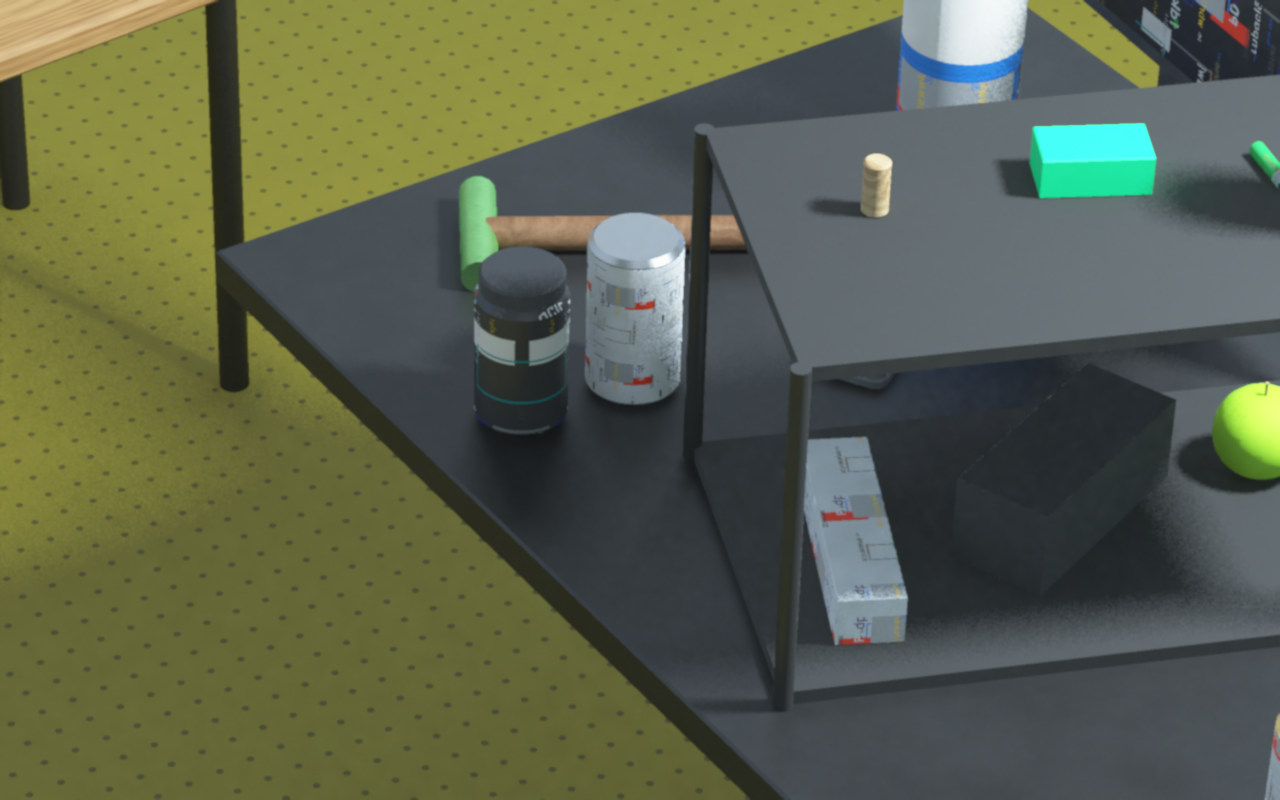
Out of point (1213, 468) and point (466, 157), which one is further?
point (466, 157)

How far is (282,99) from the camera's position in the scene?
464.8 centimetres

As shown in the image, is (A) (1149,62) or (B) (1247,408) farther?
(A) (1149,62)

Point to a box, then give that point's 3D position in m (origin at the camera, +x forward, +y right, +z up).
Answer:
[853,543], at (2.932, 0.138, -0.093)

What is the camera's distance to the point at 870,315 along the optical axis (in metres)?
2.76

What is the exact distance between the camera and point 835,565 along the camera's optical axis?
9.557 feet

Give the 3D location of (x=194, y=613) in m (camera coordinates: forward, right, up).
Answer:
(3.971, -0.391, -0.187)

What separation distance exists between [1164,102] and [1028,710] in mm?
415

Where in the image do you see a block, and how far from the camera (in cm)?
(1092, 161), 285.8 cm

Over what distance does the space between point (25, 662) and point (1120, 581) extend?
4.177ft

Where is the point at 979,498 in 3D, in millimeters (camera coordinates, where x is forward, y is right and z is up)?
(2941, 221, -64)

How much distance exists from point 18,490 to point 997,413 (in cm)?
128.5

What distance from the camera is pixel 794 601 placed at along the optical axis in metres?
2.82

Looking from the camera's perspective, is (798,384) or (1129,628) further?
(1129,628)

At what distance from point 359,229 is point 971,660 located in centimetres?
64.5

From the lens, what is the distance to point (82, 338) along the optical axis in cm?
430.0

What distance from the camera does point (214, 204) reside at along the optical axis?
411.8 centimetres

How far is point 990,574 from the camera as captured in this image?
116.90 inches

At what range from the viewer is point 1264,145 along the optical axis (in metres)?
2.91
